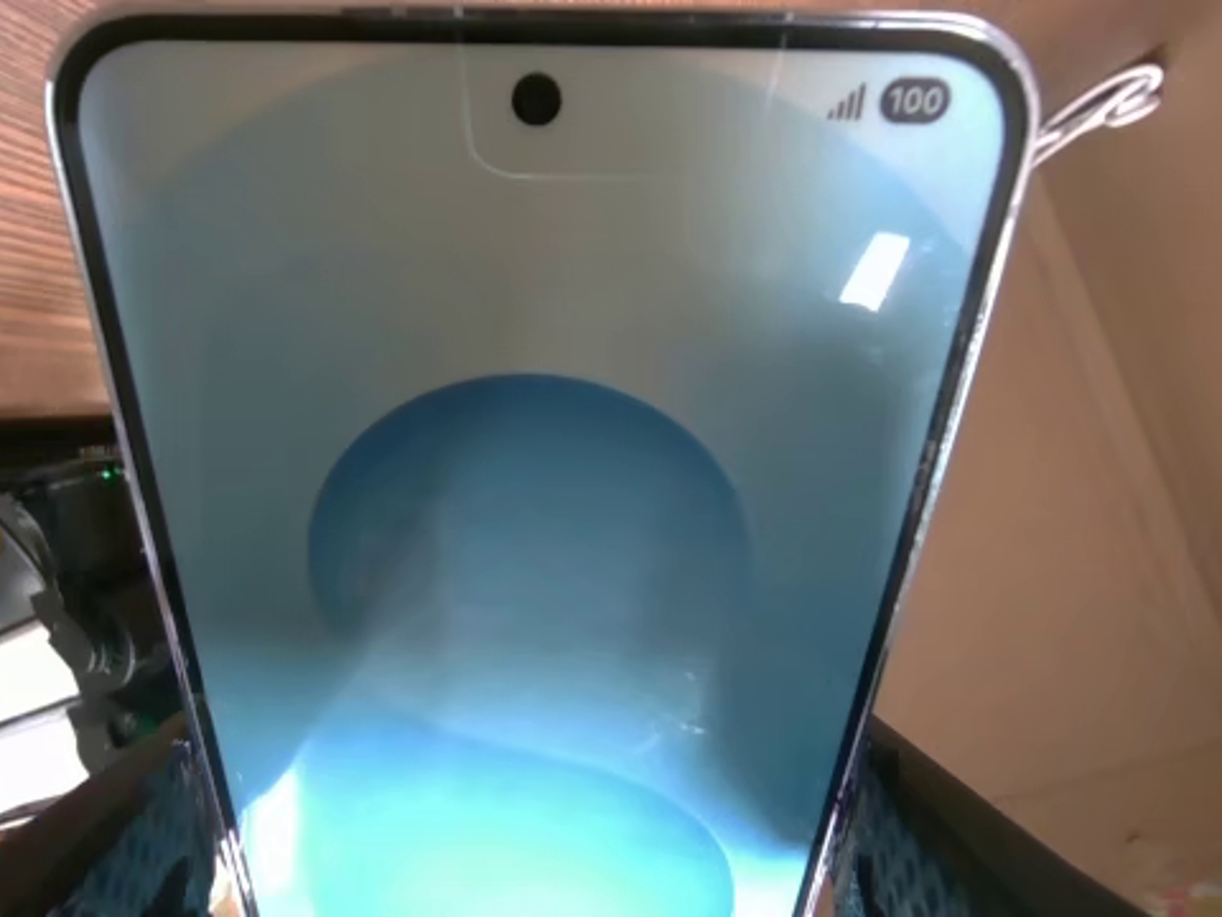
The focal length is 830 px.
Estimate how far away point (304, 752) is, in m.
0.09
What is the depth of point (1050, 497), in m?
0.85
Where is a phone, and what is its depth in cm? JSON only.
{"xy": [540, 268], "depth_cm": 6.4}
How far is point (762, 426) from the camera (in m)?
0.07
